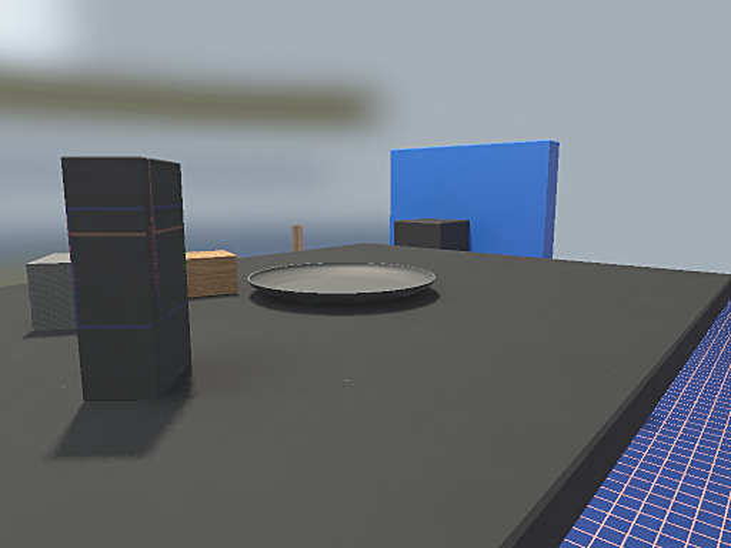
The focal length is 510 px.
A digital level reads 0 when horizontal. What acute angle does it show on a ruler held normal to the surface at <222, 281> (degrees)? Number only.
0
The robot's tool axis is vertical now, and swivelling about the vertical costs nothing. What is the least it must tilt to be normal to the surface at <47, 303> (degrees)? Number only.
90
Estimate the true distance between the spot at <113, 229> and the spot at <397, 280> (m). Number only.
0.377
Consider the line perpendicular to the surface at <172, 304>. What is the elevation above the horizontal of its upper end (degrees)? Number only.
0
